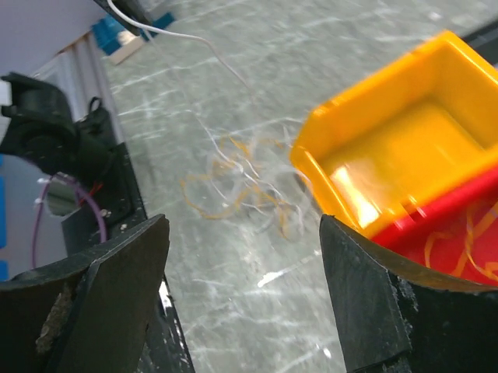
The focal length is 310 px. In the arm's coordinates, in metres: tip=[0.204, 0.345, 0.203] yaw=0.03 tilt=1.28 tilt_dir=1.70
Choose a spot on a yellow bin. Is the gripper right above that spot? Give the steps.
Yellow bin: pixel (408, 134)
Spot straight below the gripper: (309, 269)
Offset right in the picture: about 0.117 m
Offset up in the picture: about 0.136 m
Picture right, in the arm's axes = (cos(yaw), sin(yaw)) = (cos(0.03), sin(0.03)) = (1.000, 0.030)
Picture up, in the arm's axes = (-sin(yaw), cos(yaw)) = (-0.030, 1.000)
Move = offset right * picture right + offset up * picture up = 0.117 * (1.000, 0.030) + 0.136 * (-0.030, 1.000) = (0.113, 0.140) m
Target = tip + move = (0.204, 0.345) + (0.113, 0.140) = (0.317, 0.485) m
Length of the move = sqrt(0.113^2 + 0.140^2) = 0.180 m
Lined up (within 0.02 m)? 0.180 >= 0.02, so no
